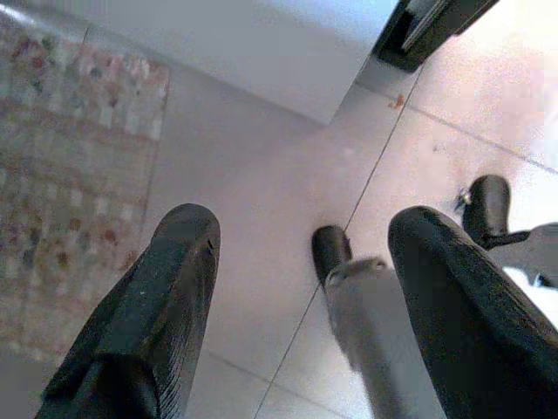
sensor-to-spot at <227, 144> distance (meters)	0.633
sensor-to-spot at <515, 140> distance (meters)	0.607
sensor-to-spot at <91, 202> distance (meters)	0.662
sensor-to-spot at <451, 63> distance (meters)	0.598
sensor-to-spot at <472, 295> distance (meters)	0.065
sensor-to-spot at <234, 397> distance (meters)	0.688
